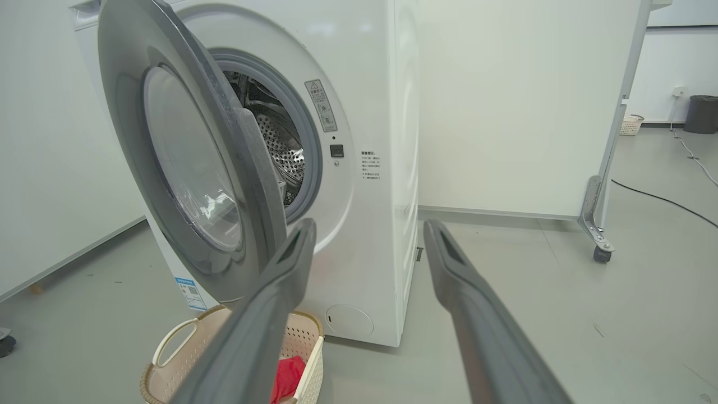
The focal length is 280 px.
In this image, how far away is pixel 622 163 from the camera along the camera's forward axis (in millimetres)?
1589

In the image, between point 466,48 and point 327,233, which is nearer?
point 327,233

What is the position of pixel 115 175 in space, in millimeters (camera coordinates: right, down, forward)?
(-914, -96, 1027)

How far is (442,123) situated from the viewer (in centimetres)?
85.2

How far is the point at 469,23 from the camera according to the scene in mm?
704

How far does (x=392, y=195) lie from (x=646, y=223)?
118.1 cm

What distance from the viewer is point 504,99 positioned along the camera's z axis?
0.757m

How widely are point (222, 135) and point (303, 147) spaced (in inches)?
8.55

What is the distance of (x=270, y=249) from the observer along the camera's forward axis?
0.285 meters

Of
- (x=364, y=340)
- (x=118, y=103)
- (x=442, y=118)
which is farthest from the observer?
(x=442, y=118)

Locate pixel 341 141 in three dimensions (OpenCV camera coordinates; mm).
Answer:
(-22, -93, 438)

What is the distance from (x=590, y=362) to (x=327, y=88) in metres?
0.741

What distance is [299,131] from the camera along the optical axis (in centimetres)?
44.6

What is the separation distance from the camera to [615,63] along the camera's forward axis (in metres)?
0.624

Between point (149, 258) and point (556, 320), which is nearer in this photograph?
point (556, 320)

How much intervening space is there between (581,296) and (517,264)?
0.610ft

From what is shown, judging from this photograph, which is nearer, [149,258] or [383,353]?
[383,353]

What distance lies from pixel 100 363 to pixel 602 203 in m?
1.353

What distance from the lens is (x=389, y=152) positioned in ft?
1.342

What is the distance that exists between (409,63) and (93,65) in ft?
1.773

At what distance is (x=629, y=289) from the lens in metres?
0.712

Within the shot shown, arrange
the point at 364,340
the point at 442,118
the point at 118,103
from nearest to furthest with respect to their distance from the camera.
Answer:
the point at 118,103 → the point at 364,340 → the point at 442,118

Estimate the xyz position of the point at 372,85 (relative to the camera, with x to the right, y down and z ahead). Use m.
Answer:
(0.022, -0.157, 0.374)
